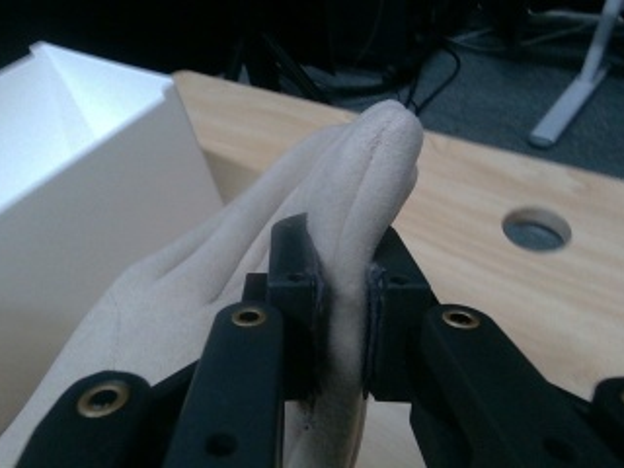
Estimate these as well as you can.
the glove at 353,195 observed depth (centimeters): 10
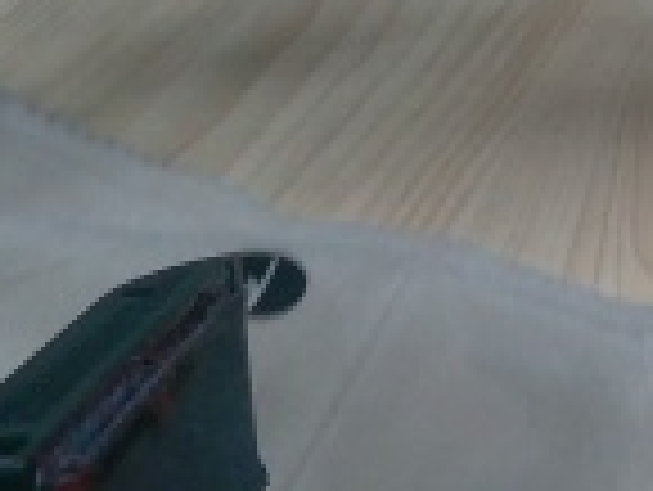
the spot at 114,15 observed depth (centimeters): 29
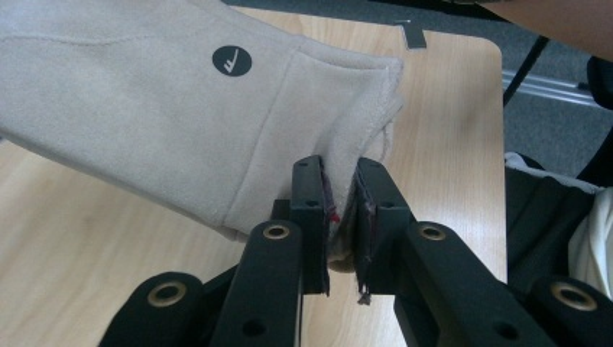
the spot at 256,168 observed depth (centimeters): 11
